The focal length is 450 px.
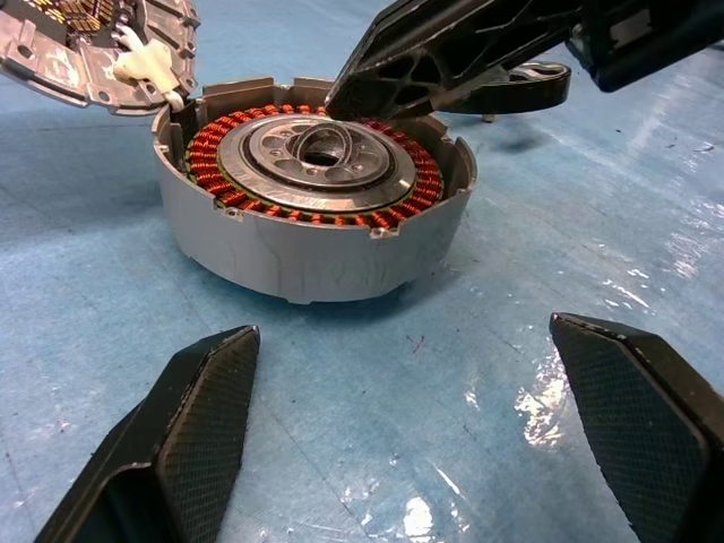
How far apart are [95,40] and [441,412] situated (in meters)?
0.14

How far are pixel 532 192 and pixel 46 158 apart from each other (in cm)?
19.9

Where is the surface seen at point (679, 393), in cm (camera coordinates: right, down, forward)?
(4.6, 1.8, 6.5)

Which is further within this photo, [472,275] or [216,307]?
[472,275]

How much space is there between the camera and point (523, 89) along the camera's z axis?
22.5 cm

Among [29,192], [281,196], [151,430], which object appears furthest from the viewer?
[29,192]

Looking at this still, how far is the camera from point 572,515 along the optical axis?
99 millimetres

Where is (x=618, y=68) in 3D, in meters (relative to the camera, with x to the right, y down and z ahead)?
(0.061, -0.049, 0.105)

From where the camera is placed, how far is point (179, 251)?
0.14 meters

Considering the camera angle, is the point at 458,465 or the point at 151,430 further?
the point at 458,465

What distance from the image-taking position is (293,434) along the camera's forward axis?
0.10 meters

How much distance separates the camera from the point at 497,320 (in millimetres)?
140

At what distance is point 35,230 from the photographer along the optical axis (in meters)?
0.13

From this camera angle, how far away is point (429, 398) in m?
0.12

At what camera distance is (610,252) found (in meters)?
0.18

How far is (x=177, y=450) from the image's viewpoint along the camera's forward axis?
0.209 ft

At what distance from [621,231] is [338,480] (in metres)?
0.17

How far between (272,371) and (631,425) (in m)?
0.08

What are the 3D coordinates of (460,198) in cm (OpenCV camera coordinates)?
(2.6, -2.0, 12.0)

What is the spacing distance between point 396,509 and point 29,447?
0.08 m

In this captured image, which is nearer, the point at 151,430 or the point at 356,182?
the point at 151,430

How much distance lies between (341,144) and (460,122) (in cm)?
14.5

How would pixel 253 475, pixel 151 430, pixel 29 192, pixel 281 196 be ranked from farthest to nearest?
pixel 29 192, pixel 281 196, pixel 253 475, pixel 151 430
